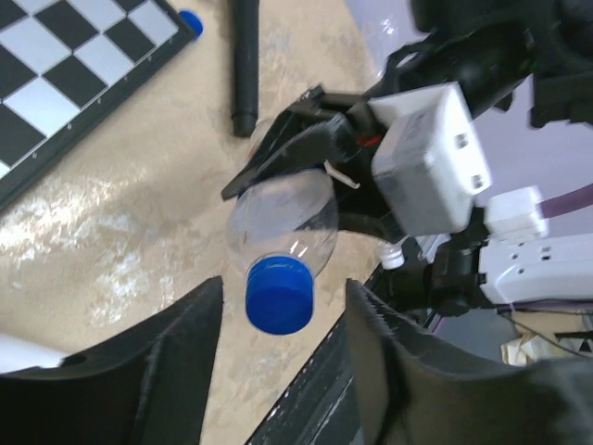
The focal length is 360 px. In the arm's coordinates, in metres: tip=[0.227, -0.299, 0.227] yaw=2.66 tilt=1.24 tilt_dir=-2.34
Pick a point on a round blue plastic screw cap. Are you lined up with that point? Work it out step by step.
Round blue plastic screw cap: at (279, 298)
Spot straight below the gripper: (282, 285)
Error right in the image ~ -0.003 m
Error up in the image ~ -0.006 m
Image right, in the arm's axes = (cos(yaw), sin(yaw)) = (cos(2.66), sin(2.66)) = (-0.886, 0.463)
Image up, in the arm's axes = (-sin(yaw), cos(yaw)) = (-0.463, -0.886)
Move = error right * image right + error up * image up = -0.003 * (-0.886, 0.463) + (-0.006) * (-0.463, -0.886) = (0.005, 0.004) m
Target = tip + move = (0.227, -0.299) + (0.005, 0.004) = (0.232, -0.295) m
Length of the move = sqrt(0.005**2 + 0.004**2) = 0.006 m
Lined up (within 0.02 m)? 0.006 < 0.02, so yes
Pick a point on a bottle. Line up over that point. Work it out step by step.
Bottle: at (283, 222)
Spot straight below the gripper: (282, 285)
Error right in the image ~ 0.015 m
Error up in the image ~ 0.035 m
Image right, in the arm's axes = (cos(yaw), sin(yaw)) = (cos(2.66), sin(2.66)) = (-0.886, 0.463)
Image up, in the arm's axes = (-sin(yaw), cos(yaw)) = (-0.463, -0.886)
Move = error right * image right + error up * image up = 0.015 * (-0.886, 0.463) + 0.035 * (-0.463, -0.886) = (-0.029, -0.024) m
Target = tip + move = (0.227, -0.299) + (-0.029, -0.024) = (0.198, -0.323) m
Length of the move = sqrt((-0.029)**2 + (-0.024)**2) = 0.038 m
Lined up to begin with (within 0.02 m)? 0.038 >= 0.02, so no
